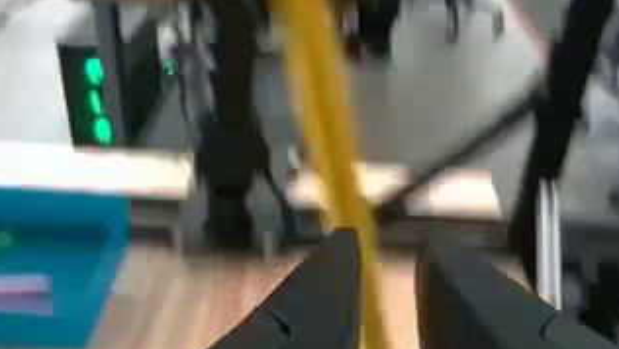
depth reading for the surface at (443, 273):
8.8 centimetres
depth reading for the surface at (124, 18):
190.8 centimetres
depth reading for the surface at (47, 83):
307.9 centimetres
depth reading for the surface at (251, 128):
71.1 centimetres
depth reading for the surface at (294, 200):
81.6 centimetres
depth reading for the surface at (279, 200):
78.7 centimetres
estimated 3D distance, the surface at (124, 18) to the surface at (294, 200):
131.5 centimetres
depth to the surface at (189, 310):
70.0 centimetres
